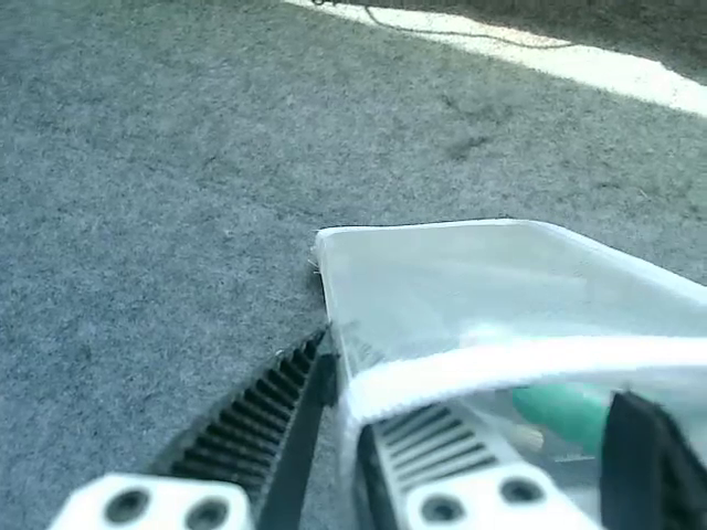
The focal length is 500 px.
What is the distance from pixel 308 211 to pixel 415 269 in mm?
92

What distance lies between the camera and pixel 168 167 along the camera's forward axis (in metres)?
0.348

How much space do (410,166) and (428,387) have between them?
25.1 centimetres

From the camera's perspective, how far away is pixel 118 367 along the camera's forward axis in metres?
0.292

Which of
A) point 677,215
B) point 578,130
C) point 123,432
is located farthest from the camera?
point 578,130

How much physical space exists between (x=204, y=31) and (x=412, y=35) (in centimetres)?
16.4

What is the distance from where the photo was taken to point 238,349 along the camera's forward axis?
11.45 inches

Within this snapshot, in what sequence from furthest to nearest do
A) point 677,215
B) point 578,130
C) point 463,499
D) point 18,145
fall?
point 18,145, point 578,130, point 677,215, point 463,499

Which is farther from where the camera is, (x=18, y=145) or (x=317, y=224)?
(x=18, y=145)

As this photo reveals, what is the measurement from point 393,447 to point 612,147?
305mm

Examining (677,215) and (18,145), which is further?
(18,145)

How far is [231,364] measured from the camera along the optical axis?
0.287 metres

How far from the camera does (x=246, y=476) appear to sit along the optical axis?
83 millimetres

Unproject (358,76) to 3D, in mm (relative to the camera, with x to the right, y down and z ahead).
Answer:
(4, -138, 367)

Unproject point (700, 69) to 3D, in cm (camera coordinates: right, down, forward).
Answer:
(24.1, -13.6, 34.5)

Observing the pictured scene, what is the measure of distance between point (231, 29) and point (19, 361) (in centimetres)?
28.3

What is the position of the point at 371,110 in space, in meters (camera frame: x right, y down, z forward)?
(0.013, -0.108, 0.353)

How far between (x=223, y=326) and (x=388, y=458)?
0.740 ft

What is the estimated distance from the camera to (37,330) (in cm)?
30.6

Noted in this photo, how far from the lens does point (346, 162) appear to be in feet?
1.107

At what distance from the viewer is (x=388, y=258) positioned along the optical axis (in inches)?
10.88

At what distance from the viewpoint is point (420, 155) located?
33.5 cm
